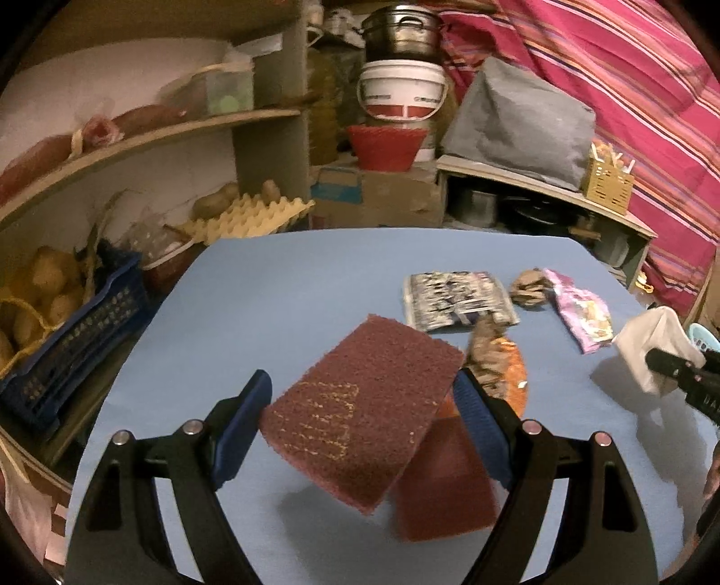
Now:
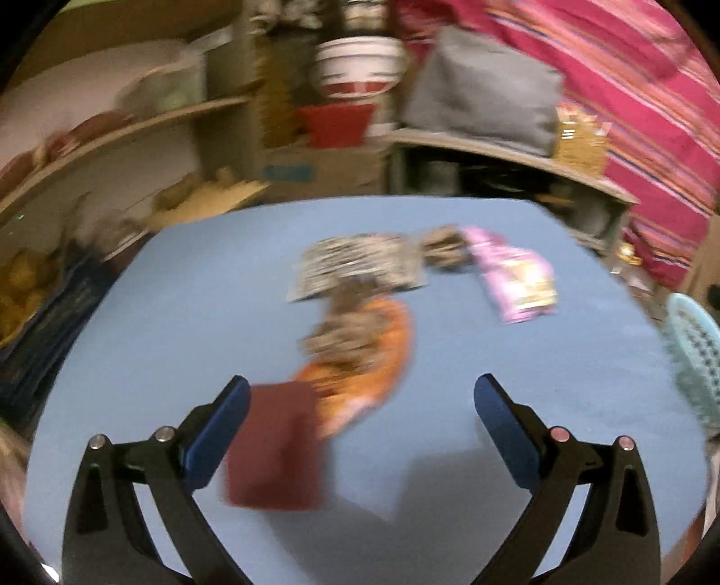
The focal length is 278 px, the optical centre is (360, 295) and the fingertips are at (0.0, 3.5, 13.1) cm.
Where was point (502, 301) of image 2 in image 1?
[583, 336]
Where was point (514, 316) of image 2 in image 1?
[590, 349]
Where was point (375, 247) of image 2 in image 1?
[475, 286]
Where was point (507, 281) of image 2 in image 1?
[583, 318]
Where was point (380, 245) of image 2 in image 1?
[478, 283]
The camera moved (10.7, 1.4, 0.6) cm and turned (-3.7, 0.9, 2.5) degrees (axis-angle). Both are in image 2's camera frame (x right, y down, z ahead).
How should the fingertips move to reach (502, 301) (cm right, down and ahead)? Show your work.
In image 1: (583, 336)
Lens distortion: too large to triangulate
Depth by eye ≈ 23.2 cm
Right of the camera ≈ 13.1 cm
Down from the camera ≈ 0.6 cm
Offset = (right, down, depth) - fingertips = (13.1, 0.6, 23.2) - (0.0, 3.5, 13.1) = (13.1, -2.9, 10.1) cm
Between the fingers? no
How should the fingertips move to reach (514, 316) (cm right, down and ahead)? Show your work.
In image 1: (590, 349)
Lens distortion: too large to triangulate
Depth by eye ≈ 21.9 cm
Right of the camera ≈ 13.6 cm
Down from the camera ≈ 1.8 cm
Offset = (right, down, depth) - fingertips = (13.6, 1.8, 21.9) - (0.0, 3.5, 13.1) = (13.6, -1.7, 8.8) cm
Between the fingers? no
